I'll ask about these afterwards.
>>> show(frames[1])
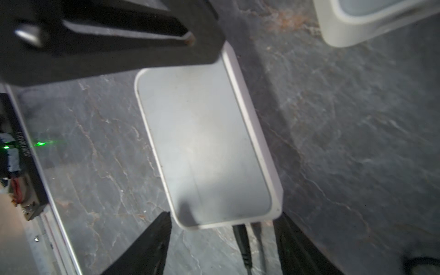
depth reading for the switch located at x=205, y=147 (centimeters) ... 9
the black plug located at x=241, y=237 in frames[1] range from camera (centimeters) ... 10
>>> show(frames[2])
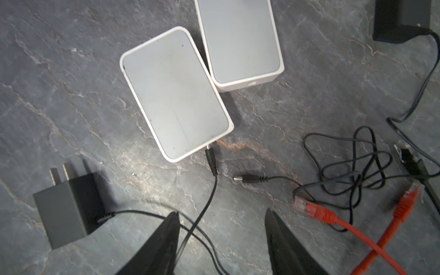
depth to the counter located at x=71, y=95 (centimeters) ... 16
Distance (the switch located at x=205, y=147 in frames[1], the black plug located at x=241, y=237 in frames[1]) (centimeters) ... 6
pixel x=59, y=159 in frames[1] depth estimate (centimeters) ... 21
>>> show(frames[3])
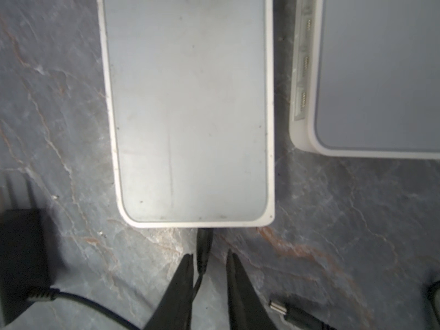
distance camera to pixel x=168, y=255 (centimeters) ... 11
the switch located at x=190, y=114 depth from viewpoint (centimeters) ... 8
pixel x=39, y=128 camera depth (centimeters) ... 10
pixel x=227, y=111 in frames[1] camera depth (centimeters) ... 8
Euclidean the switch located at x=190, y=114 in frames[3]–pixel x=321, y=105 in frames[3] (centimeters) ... 5
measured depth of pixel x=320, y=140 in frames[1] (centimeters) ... 8
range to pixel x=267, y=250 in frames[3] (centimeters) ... 11
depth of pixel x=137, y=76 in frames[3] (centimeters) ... 8
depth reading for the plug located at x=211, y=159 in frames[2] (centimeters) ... 16
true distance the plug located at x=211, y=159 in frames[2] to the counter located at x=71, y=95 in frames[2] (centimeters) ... 16
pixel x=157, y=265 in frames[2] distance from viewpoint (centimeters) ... 7
